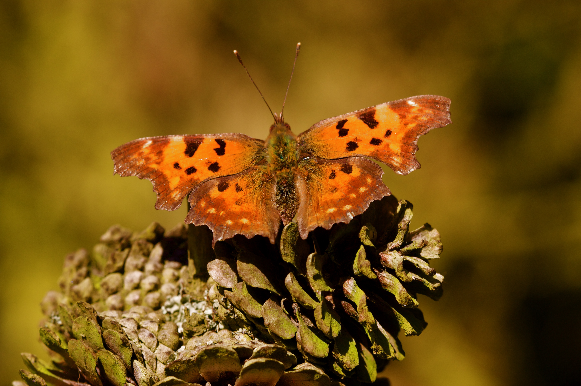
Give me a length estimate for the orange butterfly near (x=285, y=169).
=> From one end to the other, the orange butterfly near (x=285, y=169) is roughly 4.9cm.
